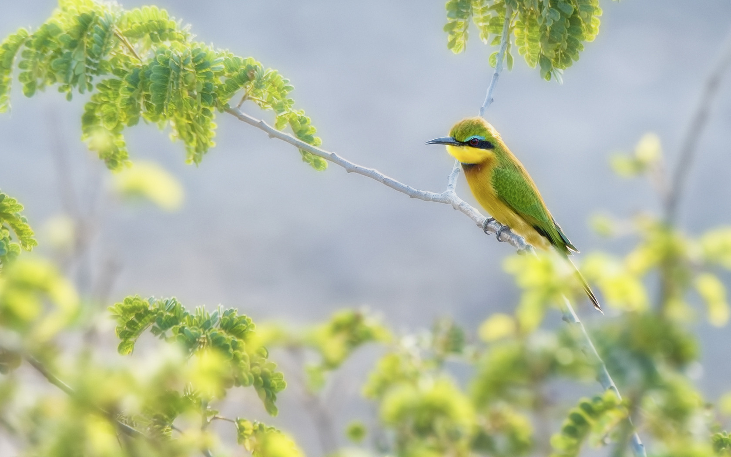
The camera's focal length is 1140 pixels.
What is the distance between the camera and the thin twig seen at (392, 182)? 66.4 cm from the camera.
